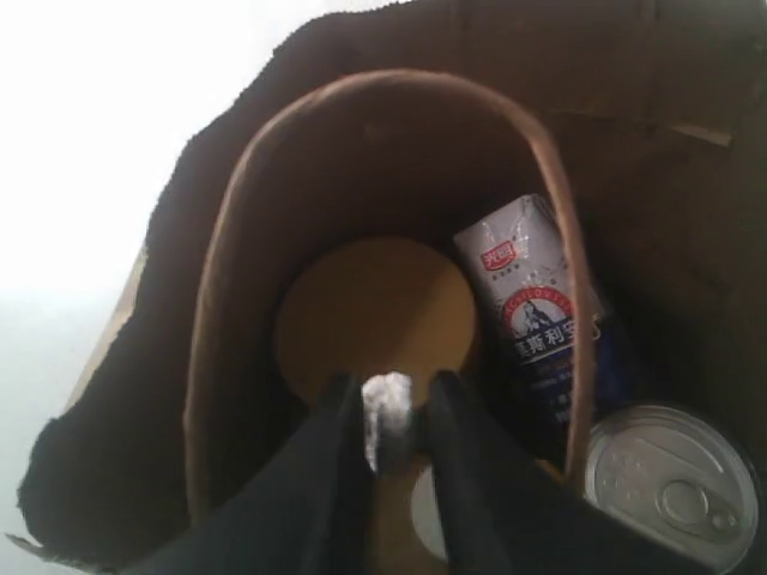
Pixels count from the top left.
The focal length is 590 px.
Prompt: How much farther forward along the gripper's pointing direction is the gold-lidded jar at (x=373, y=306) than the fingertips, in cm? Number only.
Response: 14.0

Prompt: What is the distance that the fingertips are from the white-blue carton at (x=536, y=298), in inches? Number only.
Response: 5.9

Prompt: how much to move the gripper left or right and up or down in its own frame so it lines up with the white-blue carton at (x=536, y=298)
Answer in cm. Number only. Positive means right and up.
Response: (6.6, -3.1)

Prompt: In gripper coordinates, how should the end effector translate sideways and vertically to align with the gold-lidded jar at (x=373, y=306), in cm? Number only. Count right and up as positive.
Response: (-0.4, -3.7)

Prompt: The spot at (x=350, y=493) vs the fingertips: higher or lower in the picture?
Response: lower

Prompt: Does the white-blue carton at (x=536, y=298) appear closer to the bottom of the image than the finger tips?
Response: no

